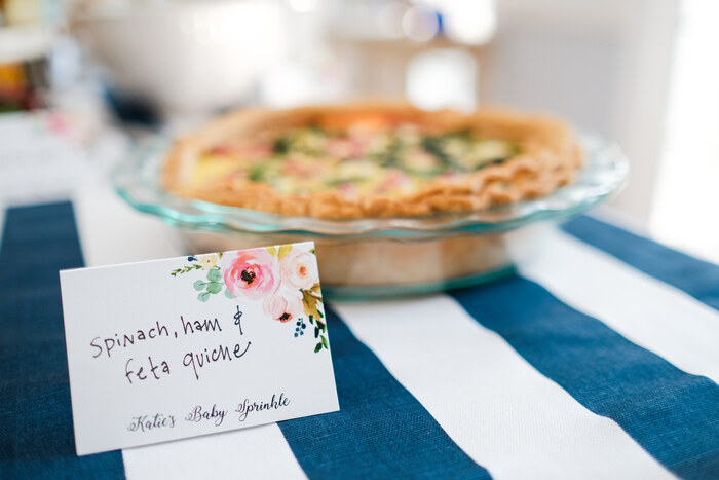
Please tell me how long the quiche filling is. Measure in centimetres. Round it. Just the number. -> 19
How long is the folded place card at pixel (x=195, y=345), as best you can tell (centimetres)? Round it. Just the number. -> 10
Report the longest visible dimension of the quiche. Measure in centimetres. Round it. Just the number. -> 24
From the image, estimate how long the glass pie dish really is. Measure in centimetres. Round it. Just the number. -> 22
